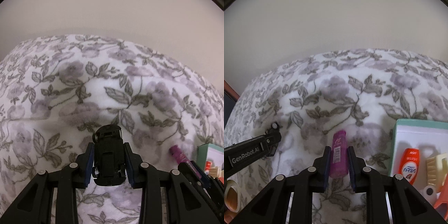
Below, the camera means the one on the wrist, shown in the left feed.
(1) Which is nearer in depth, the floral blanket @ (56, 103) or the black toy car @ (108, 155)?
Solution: the black toy car
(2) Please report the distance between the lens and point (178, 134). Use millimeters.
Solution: 178 millimeters
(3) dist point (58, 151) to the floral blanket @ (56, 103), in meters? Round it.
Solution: 0.09 meters
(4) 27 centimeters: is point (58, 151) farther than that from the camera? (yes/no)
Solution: no
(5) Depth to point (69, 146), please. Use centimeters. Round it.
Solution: 16 centimeters
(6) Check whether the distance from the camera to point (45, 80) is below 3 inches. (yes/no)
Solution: no
